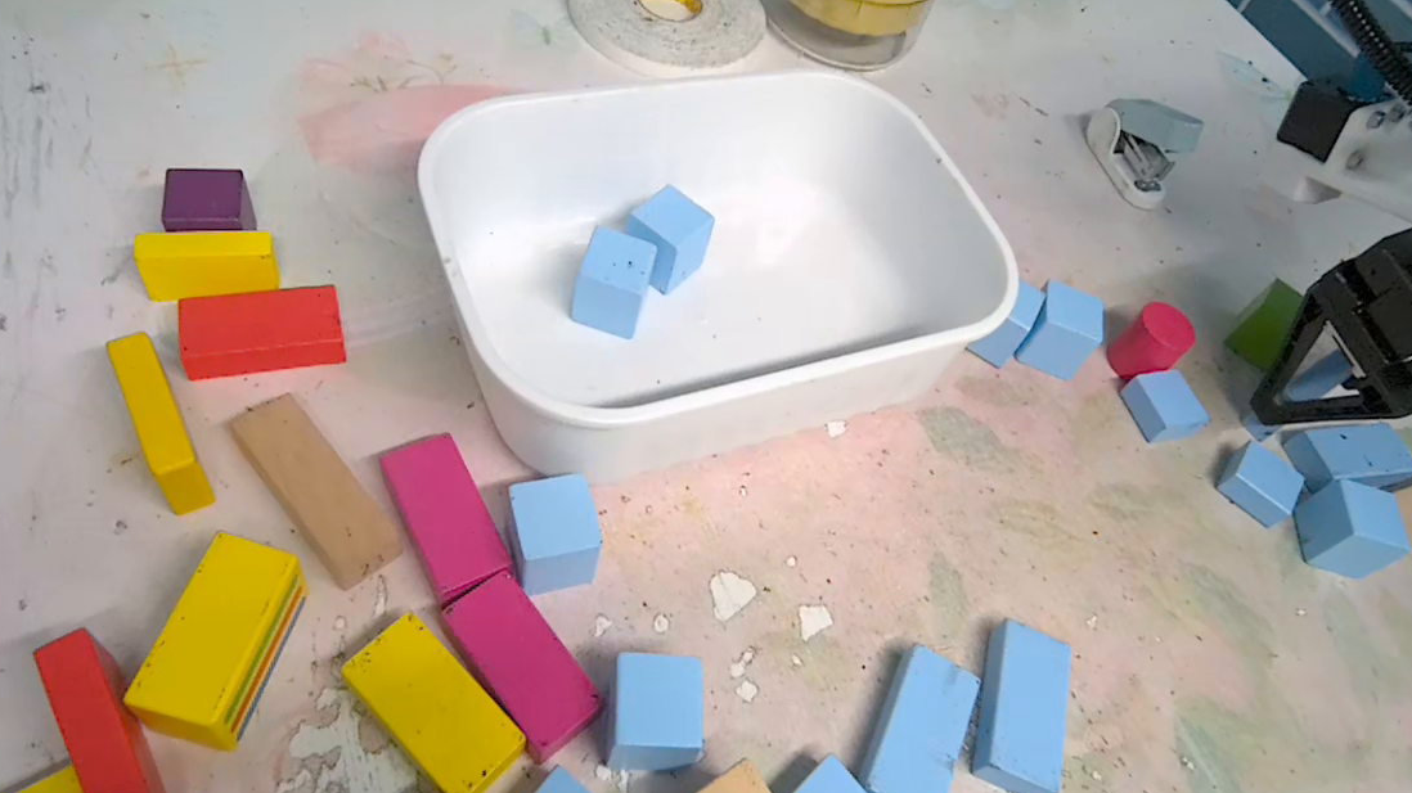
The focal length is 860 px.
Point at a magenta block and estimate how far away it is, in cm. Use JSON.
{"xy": [503, 632], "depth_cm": 30.3}
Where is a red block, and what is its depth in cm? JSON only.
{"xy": [82, 680], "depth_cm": 25.5}
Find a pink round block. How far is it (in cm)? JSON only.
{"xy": [1154, 343], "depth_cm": 43.1}
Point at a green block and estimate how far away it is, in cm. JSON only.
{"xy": [1266, 321], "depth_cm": 47.1}
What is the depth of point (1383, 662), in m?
0.400
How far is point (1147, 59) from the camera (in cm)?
63.0
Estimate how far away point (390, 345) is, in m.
0.368
